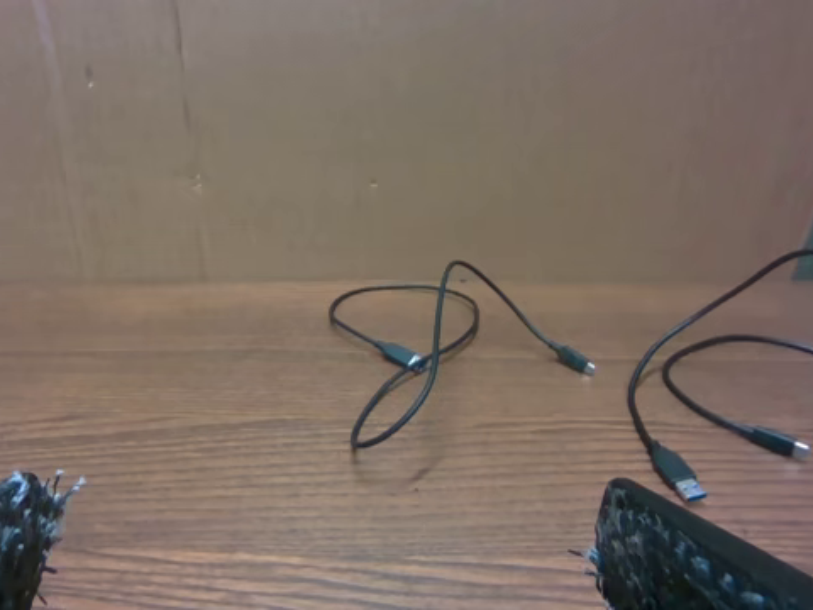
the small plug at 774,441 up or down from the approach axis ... down
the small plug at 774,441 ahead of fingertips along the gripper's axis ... 22.4 cm
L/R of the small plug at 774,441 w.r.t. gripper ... right
